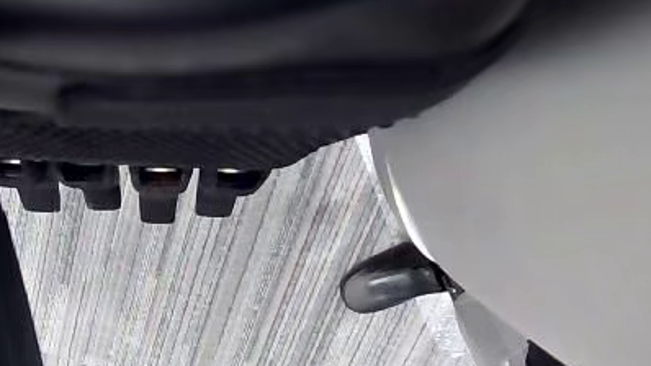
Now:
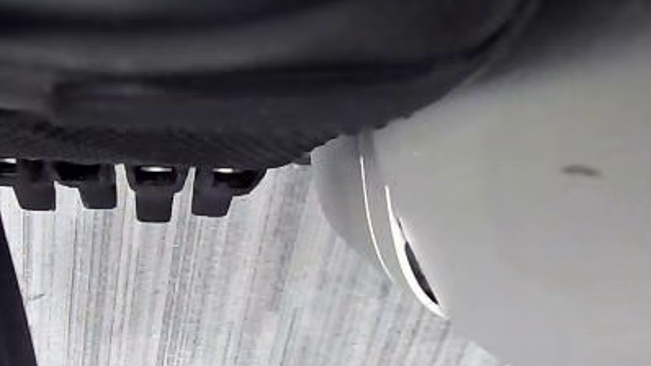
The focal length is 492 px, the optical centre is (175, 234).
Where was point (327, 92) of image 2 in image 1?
on the gripper
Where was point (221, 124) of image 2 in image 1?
on the gripper
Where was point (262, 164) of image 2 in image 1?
on the gripper
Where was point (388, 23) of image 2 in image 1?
on the gripper
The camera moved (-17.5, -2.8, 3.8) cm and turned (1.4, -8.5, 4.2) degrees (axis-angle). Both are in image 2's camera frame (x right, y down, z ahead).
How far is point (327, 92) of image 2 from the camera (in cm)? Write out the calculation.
In image 1: it moves with the camera, so can't triangulate
Estimated depth ≈ 5.5 cm
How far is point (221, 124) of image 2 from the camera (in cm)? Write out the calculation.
In image 1: it moves with the camera, so can't triangulate
Estimated depth ≈ 6.2 cm
